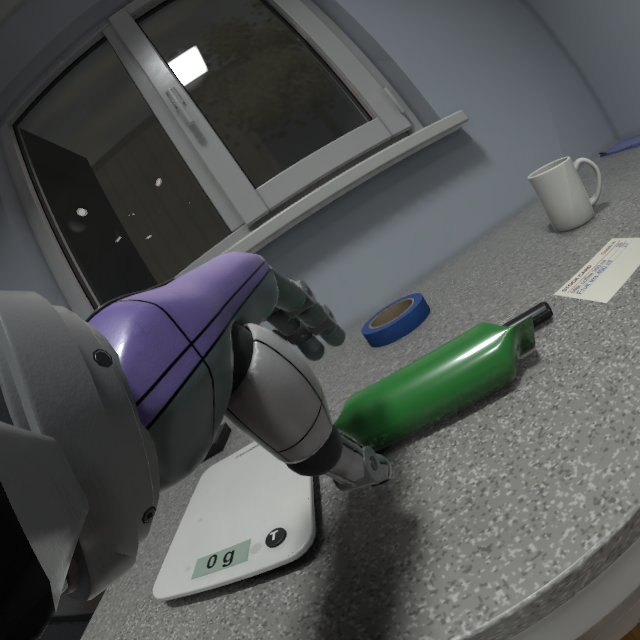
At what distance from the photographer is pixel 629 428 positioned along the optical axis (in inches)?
4.59

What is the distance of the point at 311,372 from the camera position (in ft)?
0.34

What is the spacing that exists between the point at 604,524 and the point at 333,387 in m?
0.38

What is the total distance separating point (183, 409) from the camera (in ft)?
0.20

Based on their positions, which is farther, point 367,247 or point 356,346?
point 367,247

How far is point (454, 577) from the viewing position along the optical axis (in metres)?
0.12

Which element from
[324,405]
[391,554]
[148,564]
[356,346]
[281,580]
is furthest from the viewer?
[356,346]

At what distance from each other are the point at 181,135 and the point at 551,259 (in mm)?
816

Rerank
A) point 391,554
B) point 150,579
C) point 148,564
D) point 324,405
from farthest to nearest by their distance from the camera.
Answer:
point 148,564 > point 150,579 > point 391,554 > point 324,405

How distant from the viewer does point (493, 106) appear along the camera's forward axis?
630 millimetres

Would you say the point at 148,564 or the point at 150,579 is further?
the point at 148,564

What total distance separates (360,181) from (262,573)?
63.6cm

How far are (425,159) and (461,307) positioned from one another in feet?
1.33

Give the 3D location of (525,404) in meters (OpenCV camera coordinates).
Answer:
(0.143, 0.059, 0.196)

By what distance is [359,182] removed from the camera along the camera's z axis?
0.62 metres

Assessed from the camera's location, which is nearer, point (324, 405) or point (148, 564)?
point (324, 405)

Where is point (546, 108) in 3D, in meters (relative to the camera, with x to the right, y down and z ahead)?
(0.619, -0.578, 0.632)

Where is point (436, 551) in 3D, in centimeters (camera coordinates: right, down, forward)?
(6.2, 12.4, 14.1)

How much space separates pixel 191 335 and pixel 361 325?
0.60 metres

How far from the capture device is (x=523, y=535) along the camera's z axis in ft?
0.38

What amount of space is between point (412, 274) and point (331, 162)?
0.31 m

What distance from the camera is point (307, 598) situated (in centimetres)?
15.3

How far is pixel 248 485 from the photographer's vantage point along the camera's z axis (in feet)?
0.97
